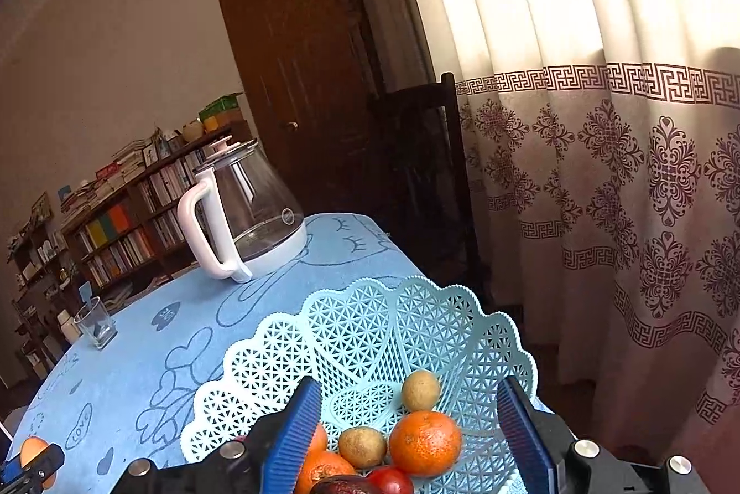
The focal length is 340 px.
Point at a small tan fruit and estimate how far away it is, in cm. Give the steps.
Position in the image: (420, 392)
Edge pixels: (401, 392), (440, 388)
Apparent size = √((440 - 401)² + (392 - 388)²) = 39 px
True size ≈ 2.4 cm
Depth = focal length × true size / apparent size = 340 × 2.4 / 39 = 20.9 cm
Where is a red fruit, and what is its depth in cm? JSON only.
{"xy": [389, 479], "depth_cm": 15.3}
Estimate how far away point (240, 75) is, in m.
1.484
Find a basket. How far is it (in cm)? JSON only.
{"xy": [361, 336], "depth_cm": 26.1}
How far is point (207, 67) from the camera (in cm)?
138.9
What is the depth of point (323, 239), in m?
0.499
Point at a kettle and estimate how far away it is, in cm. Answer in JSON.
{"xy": [251, 212], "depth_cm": 42.9}
